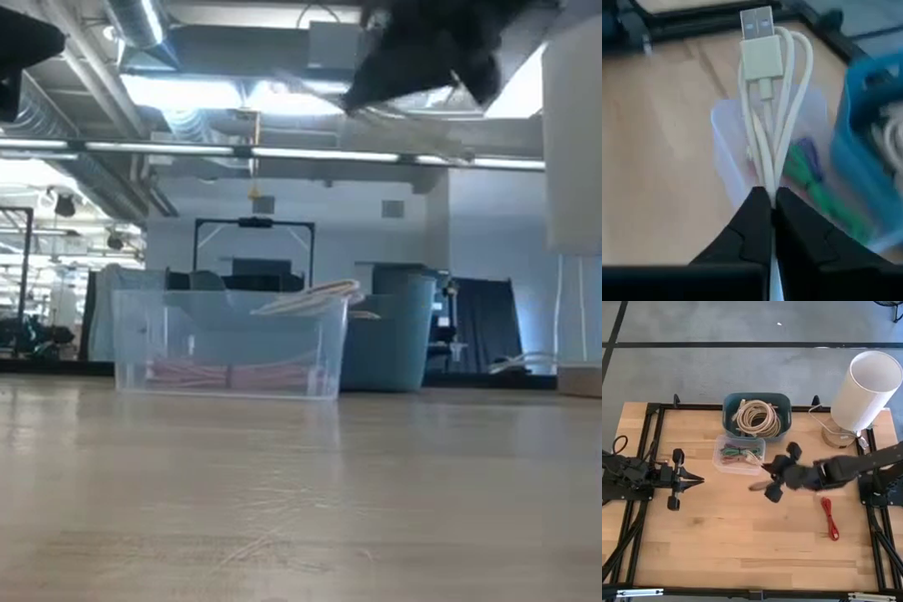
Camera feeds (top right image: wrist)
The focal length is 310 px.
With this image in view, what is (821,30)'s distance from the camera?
56.9cm

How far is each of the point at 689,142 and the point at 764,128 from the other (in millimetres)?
294

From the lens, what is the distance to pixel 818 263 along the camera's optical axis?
6.1cm

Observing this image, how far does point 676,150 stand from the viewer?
38.3 cm

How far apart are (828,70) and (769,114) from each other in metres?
0.45

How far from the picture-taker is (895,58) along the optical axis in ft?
1.20

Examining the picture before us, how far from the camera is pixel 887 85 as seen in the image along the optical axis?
38.2 cm

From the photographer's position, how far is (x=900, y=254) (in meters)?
0.32

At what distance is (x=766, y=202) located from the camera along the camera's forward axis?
92 millimetres

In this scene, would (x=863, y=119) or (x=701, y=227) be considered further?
(x=863, y=119)

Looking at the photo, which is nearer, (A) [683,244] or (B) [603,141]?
(A) [683,244]

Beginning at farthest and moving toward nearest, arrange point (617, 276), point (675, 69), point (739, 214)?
point (675, 69) > point (739, 214) > point (617, 276)

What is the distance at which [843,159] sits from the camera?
0.36 m

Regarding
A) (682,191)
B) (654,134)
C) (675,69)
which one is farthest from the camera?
(675,69)

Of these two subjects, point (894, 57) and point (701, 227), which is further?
point (894, 57)

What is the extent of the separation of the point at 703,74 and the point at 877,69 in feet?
0.83

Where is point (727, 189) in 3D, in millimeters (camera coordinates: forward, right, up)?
(353, -29, -44)

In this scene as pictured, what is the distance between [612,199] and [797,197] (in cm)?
28.9

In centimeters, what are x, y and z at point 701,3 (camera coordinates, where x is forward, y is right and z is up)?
(59.2, -9.9, 28.3)

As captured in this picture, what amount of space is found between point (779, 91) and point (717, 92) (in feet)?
1.16

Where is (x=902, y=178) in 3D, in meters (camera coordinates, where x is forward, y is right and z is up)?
(0.306, 0.146, -0.028)

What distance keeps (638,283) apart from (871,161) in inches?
11.98

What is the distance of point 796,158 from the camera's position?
38.0 cm
